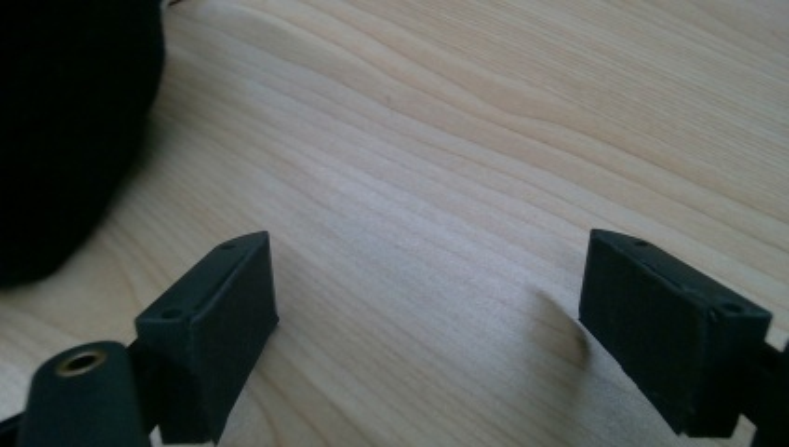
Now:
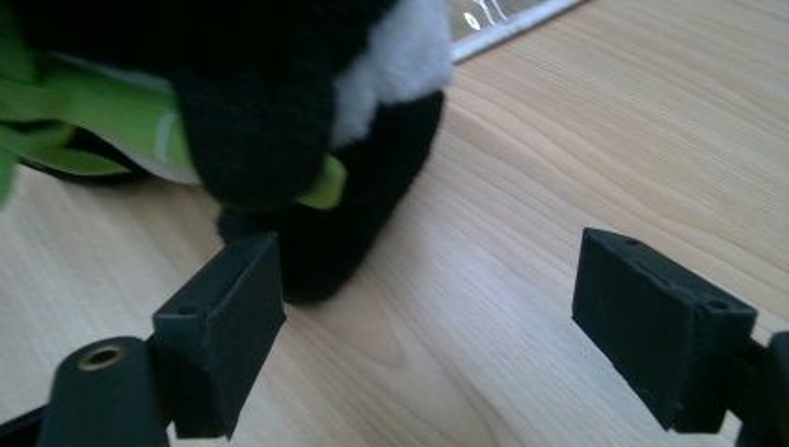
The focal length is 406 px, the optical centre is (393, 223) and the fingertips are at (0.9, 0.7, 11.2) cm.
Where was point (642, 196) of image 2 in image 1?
[481, 91]
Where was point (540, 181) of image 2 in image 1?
[358, 89]
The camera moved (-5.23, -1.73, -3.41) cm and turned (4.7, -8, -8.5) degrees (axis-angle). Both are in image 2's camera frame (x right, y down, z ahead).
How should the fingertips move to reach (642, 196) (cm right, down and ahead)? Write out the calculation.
Match in image 1: (481, 91)
Lens distortion: small
Corrected for the turn = (481, 91) rotated by (-4.7, 8, 8.5) degrees = (557, 141)
Disparity in x = 557 - 642 = -85 px
Pixels from centre = 557 - 393 = 164 px
Depth = (focal length × move right - pixels from centre × move ahead) / disparity = (406 × (-5.23) - 164 × (-3.41)) / (-85) = (-2123.38 - (-559.24)) / (-85) = -1564.14 / (-85) = 18.4 cm
Right of the camera = (x - centre x) × depth / focal length = (642 - 393) × 18.4 / 406 = 11.3 cm
Down from the camera = (y - centre y) × depth / focal length = (196 - 223) × 18.4 / 406 = -1.2 cm
From the fingertips = (right, down, depth) - fingertips = (11.3, -1.2, 18.4) - (0.9, 0.7, 11.2) = (10.4, -1.9, 7.2) cm
Between the fingers? no
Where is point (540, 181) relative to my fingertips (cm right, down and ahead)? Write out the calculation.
Match in image 1: (358, 89)
Lens distortion: small
Corrected for the turn = (358, 89) rotated by (-4.7, 8, 8.5) degrees = (432, 125)
Disparity in x = 432 - 540 = -108 px
Pixels from centre = 432 - 393 = 39 px
Depth = (focal length × move right - pixels from centre × move ahead) / disparity = (406 × (-5.23) - 39 × (-3.41)) / (-108) = (-2123.38 - (-132.99)) / (-108) = -1990.39 / (-108) = 18.4 cm
Right of the camera = (x - centre x) × depth / focal length = (540 - 393) × 18.4 / 406 = 6.7 cm
Down from the camera = (y - centre y) × depth / focal length = (181 - 223) × 18.4 / 406 = -1.9 cm
From the fingertips = (right, down, depth) - fingertips = (6.7, -1.9, 18.4) - (0.9, 0.7, 11.2) = (5.8, -2.6, 7.2) cm
Between the fingers? no
